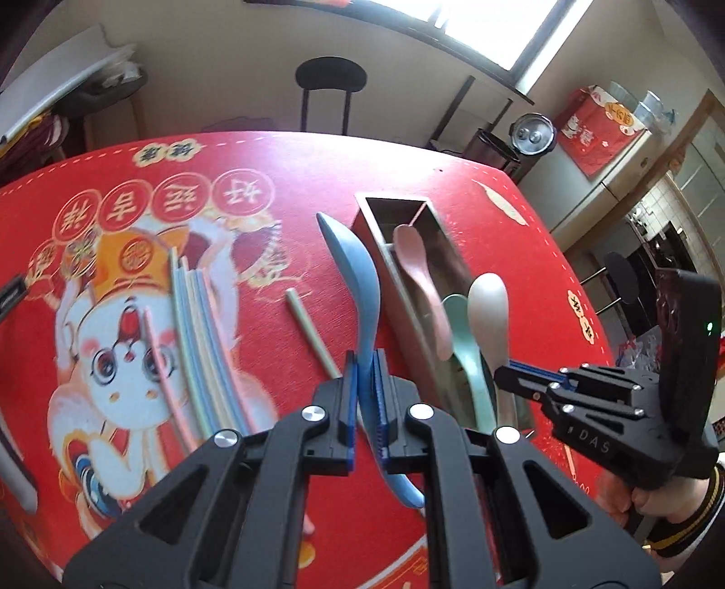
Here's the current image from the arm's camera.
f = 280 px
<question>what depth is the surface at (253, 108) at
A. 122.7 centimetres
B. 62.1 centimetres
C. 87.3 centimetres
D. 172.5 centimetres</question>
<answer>C</answer>
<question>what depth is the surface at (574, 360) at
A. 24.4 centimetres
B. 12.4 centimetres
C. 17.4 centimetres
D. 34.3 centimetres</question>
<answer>D</answer>
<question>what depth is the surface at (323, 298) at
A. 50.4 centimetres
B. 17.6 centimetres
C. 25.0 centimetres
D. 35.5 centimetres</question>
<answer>C</answer>
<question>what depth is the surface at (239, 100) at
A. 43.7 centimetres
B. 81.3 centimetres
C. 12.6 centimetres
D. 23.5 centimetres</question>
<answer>B</answer>
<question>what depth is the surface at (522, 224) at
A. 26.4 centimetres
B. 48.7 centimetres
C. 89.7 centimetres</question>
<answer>B</answer>
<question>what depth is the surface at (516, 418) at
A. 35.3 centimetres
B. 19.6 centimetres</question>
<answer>B</answer>
